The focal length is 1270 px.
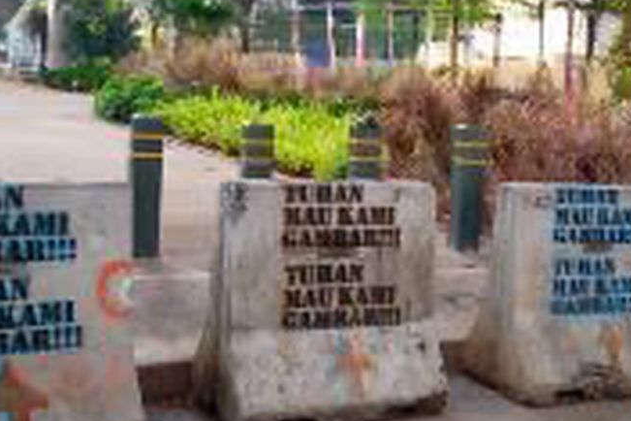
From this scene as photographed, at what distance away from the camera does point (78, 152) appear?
19216mm

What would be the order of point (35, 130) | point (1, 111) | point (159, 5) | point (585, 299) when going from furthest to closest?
point (159, 5) → point (1, 111) → point (35, 130) → point (585, 299)

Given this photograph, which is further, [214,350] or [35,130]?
[35,130]

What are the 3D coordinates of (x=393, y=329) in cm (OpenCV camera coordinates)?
(42, 64, 681)

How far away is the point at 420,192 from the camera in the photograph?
22.6 feet

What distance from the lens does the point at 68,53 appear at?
150 ft

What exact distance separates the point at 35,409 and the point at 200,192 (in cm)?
922

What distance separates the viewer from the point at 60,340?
5906 millimetres

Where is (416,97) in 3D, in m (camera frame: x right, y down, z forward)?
(1.14, -1.28, 14.27)

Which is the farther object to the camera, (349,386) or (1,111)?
(1,111)

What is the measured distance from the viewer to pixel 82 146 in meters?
20.3

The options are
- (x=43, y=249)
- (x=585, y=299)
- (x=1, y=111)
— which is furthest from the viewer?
(x=1, y=111)

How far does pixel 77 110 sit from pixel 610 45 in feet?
50.6

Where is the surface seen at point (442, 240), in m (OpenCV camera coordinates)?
(1.19, 0.28, 11.83)

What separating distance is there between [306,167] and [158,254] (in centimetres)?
623

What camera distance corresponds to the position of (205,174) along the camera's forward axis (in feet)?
55.9

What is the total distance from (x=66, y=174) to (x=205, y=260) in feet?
21.3

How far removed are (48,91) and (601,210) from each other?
3505 centimetres

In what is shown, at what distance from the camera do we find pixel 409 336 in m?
6.83

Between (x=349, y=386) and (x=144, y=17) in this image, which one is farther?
(x=144, y=17)

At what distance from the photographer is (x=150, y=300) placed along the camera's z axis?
843cm

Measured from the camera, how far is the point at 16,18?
2818 inches

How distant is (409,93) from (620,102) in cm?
246
